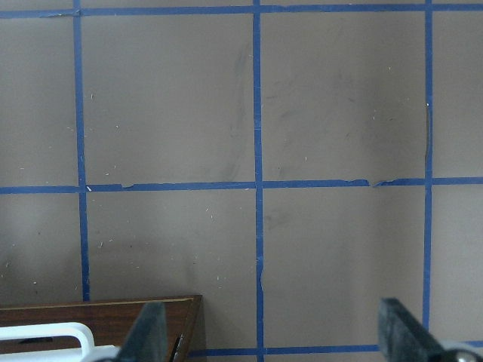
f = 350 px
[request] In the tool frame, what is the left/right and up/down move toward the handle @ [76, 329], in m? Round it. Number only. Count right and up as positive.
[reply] [-0.18, -0.11]
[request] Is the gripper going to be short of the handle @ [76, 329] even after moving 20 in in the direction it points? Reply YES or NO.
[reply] NO
